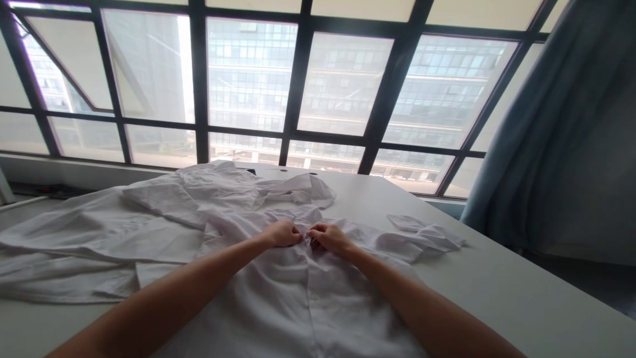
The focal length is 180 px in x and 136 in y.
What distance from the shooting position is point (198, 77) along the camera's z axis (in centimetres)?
133.7

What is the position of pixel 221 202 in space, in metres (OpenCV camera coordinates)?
(-0.308, 0.102, 0.535)

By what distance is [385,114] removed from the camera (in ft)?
5.643

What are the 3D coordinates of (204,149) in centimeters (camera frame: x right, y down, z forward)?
(-117.0, -40.7, 166.8)

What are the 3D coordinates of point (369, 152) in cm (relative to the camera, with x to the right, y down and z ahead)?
(48.3, -33.8, 183.3)

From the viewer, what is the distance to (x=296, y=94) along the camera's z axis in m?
1.452

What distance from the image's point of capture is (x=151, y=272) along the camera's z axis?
0.263 meters

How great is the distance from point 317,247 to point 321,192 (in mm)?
360

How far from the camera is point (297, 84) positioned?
1.427m

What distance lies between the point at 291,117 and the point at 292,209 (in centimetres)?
123.1

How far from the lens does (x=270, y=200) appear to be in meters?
0.657

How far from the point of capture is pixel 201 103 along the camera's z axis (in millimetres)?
1440

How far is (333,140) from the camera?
5.431 ft

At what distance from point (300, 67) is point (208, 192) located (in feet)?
4.957

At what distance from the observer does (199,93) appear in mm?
1412
